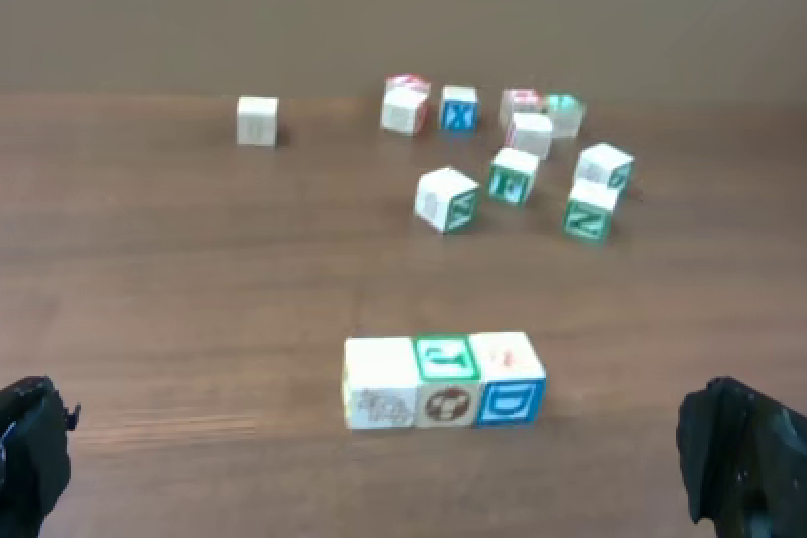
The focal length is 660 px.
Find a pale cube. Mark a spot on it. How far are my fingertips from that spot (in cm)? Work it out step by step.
Where the fingertips would meet: pixel (380, 412), depth ~ 9.5 cm
Pale cube: pixel (445, 189), depth ~ 44.9 cm
Forward = object depth - fingertip depth = 44.9 - 9.5 = 35.4 cm
Right of the fingertips ~ 4.1 cm
Down from the fingertips ~ -2.8 cm
Straight-line distance = sqrt(forward**2 + right**2 + down**2) = sqrt(35.4**2 + 4.1**2 + (-2.8)**2) = 35.7 cm
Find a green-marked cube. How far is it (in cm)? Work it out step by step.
Location: (512, 178)
Edge pixels: (507, 200), (518, 151)
Size in pixels = sqrt((518 - 507)**2 + (200 - 151)**2) = 50 px
Real size ~ 3.8 cm
Depth = focal length * real size / size in pixels = 660 * 3.8 / 50 = 50.2 cm
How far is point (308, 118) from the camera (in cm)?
59.5
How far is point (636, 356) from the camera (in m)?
0.36
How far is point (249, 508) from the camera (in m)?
0.27
